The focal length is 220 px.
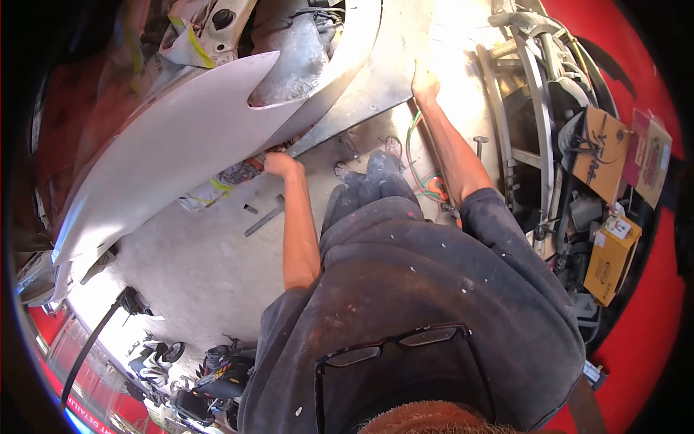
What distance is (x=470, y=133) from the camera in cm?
128.6

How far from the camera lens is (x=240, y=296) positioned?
179.8 centimetres

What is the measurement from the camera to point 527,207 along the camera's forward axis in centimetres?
122.2

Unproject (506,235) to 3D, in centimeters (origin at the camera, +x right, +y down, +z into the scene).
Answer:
(20.7, 1.4, 24.9)

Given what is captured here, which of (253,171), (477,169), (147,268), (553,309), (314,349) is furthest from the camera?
(147,268)

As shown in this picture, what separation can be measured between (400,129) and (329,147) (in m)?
0.467

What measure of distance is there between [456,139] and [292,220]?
37.7 cm

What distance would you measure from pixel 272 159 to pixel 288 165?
4.7cm

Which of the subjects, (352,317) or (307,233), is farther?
(307,233)

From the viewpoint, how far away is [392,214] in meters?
0.548

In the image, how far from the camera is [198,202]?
0.689 m

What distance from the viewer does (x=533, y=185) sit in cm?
118.4

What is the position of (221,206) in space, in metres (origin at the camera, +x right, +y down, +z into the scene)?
(-0.997, -0.143, 1.483)

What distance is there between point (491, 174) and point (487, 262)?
1.566 meters

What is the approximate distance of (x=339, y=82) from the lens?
16.15 inches

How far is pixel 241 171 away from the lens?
646 millimetres

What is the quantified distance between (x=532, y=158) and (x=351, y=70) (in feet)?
4.846

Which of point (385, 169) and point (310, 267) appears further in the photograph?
point (385, 169)

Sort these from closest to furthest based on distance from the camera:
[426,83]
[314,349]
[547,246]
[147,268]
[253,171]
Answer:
[314,349]
[426,83]
[253,171]
[547,246]
[147,268]

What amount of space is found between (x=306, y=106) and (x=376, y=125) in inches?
38.91

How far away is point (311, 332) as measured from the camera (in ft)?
0.802

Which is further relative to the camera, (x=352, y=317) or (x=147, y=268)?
(x=147, y=268)

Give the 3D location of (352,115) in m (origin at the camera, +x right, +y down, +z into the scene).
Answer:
(0.000, -0.263, 0.484)
